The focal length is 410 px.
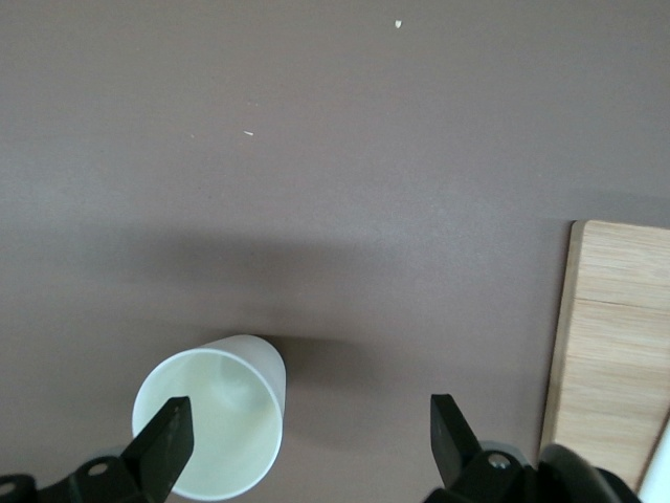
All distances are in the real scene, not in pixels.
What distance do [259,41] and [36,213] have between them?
195 millimetres

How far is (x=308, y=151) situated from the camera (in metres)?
0.275

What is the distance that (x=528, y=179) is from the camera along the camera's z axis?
0.272 metres

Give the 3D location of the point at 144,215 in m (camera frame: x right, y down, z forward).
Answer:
(-0.133, -0.026, 0.278)

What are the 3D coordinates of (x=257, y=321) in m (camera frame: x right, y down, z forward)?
(-0.055, 0.047, 0.278)

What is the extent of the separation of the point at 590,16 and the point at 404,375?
0.894 feet

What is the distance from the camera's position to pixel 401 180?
0.274 meters

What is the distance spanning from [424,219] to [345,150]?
71 millimetres

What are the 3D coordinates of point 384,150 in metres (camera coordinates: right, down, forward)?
(0.032, -0.069, 0.274)

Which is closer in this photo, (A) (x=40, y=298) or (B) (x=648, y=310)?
(B) (x=648, y=310)

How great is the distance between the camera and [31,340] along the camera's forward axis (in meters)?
0.280

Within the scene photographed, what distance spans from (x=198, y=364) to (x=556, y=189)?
0.866 feet

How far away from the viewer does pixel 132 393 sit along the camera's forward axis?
11.02 inches

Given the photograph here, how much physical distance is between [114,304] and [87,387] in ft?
0.202

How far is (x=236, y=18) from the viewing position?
274 mm

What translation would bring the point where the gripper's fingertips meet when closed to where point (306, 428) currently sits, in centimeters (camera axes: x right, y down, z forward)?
(-1.1, 6.1, 11.4)

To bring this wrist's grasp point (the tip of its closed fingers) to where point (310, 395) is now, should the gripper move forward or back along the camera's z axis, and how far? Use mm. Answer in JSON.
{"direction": "forward", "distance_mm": 114}

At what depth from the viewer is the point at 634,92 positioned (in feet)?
0.885

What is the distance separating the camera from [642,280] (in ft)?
0.849

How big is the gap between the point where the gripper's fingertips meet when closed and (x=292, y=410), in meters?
0.126

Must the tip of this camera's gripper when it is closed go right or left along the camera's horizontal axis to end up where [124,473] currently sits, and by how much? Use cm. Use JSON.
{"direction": "left", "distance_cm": 4.3}

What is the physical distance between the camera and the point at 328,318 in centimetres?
27.7

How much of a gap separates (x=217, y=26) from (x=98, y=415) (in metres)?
0.281
